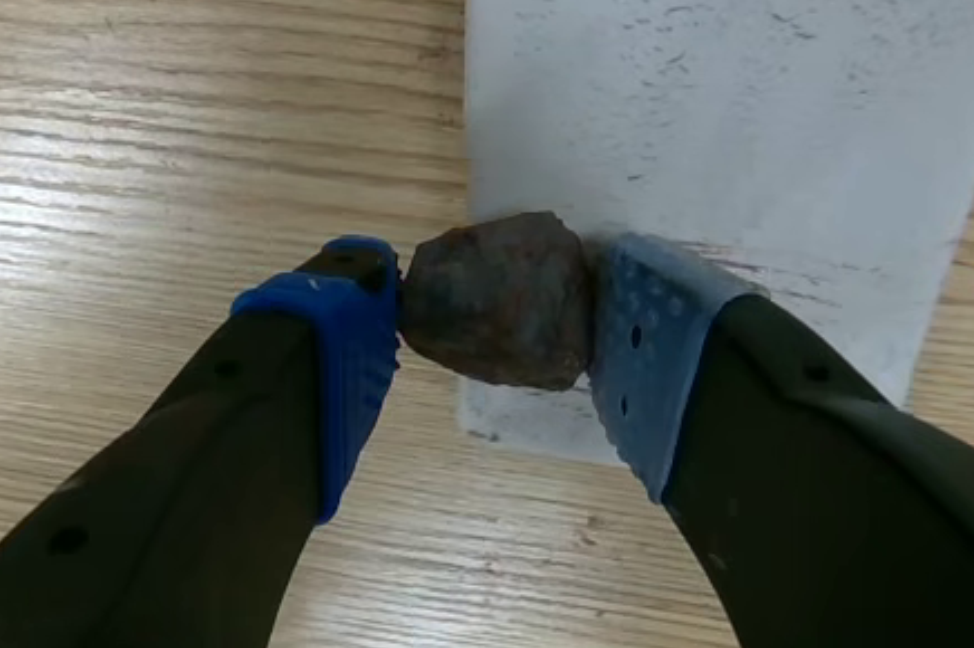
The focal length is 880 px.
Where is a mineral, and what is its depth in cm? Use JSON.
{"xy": [501, 298], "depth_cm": 12.8}
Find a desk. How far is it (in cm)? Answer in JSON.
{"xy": [34, 68], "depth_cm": 13.3}
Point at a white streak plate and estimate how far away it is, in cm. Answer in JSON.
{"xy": [749, 68], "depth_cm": 9.9}
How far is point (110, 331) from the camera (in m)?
0.16
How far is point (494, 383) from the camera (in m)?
0.14
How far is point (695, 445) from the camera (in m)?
0.12
